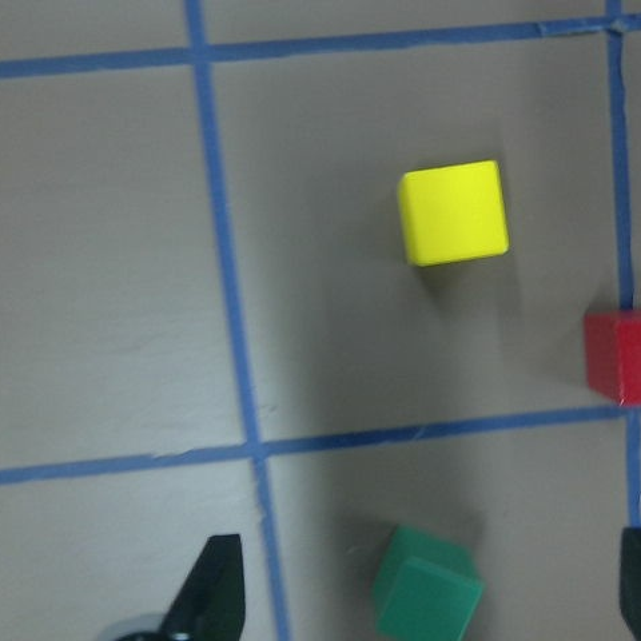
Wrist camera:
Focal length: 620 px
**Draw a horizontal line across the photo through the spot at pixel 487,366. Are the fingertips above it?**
No.

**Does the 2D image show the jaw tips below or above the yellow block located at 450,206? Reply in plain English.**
In the 2D image, the jaw tips are below the yellow block located at 450,206.

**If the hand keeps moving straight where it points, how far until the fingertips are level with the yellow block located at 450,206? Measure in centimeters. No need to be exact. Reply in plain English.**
18 cm forward.

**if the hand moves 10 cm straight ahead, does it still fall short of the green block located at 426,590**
yes

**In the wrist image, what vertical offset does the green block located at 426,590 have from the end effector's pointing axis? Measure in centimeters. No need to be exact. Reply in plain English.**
The green block located at 426,590 is 12 cm down.

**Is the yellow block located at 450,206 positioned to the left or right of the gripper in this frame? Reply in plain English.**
Right, that's it.

